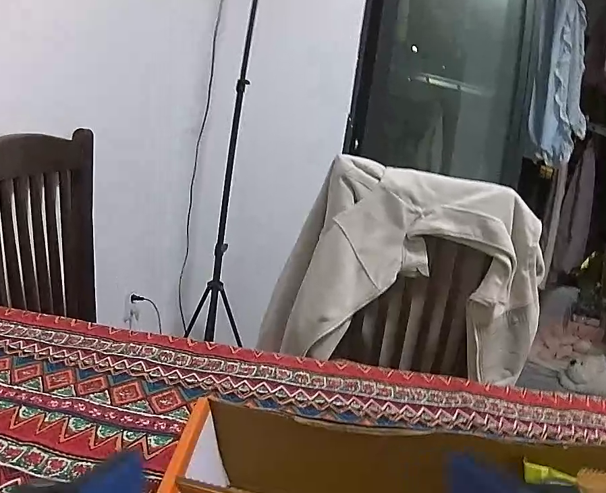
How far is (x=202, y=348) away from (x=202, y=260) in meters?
1.24

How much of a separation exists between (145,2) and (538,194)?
103.10 inches

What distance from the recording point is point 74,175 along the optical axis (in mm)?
969

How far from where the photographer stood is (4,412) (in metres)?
0.35

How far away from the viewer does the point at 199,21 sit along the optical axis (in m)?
1.54

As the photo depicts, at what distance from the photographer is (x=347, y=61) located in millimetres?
1754

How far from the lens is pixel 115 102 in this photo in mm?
1133

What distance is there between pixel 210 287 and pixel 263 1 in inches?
40.71

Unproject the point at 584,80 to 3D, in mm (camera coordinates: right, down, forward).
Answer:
(1561, -998, 2427)

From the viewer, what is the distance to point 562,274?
3283mm

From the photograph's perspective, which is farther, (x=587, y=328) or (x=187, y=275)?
(x=587, y=328)

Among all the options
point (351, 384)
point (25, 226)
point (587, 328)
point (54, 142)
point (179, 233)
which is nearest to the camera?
point (351, 384)

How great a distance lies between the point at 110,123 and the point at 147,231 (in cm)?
40.5

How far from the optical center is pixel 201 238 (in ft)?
5.67

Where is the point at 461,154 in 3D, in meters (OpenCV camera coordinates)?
(0.633, -0.385, 1.946)

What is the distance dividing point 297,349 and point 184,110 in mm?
911

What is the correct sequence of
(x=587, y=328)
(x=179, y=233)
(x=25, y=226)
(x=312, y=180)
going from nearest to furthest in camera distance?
(x=25, y=226) < (x=179, y=233) < (x=312, y=180) < (x=587, y=328)

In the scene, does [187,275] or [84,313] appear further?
[187,275]

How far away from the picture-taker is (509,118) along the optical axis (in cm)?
184.5

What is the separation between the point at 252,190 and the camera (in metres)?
1.74

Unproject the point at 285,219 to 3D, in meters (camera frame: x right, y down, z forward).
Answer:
(-0.061, -0.095, 1.790)

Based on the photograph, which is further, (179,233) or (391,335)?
(179,233)

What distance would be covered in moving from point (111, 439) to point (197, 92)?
1403 millimetres
